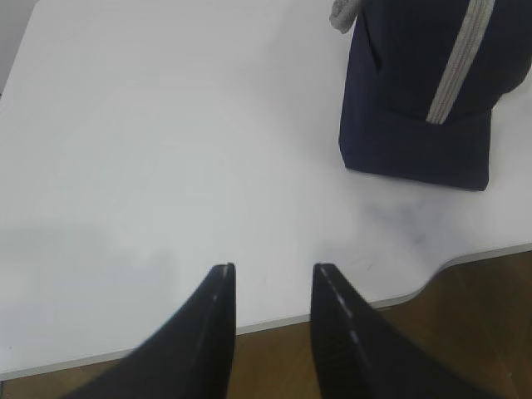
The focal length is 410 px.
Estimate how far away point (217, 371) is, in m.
0.087
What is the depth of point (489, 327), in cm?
109.2
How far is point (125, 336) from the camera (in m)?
0.342
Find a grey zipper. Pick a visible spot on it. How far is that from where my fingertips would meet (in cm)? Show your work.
Where the fingertips would meet: pixel (275, 306), depth ≈ 12.0 cm
Grey zipper: pixel (438, 111), depth ≈ 32.1 cm
Forward = object depth − fingertip depth = 32.1 − 12.0 = 20.1 cm
Right of the fingertips ≈ 13.1 cm
Down from the fingertips ≈ -9.3 cm
Distance = √(forward² + right² + down²) = √(20.1² + 13.1² + (-9.3)²) = 25.7 cm
